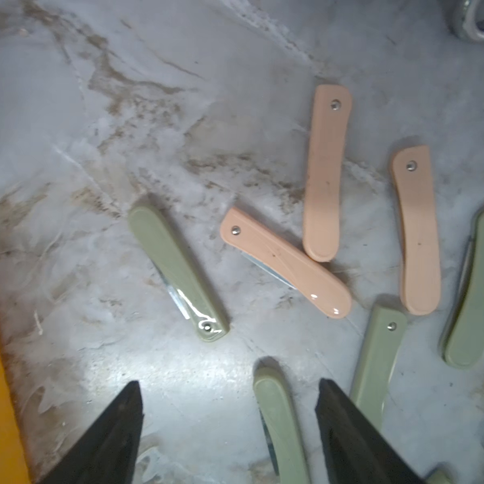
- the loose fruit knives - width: 0.8 inches
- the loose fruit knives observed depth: 6.5 inches
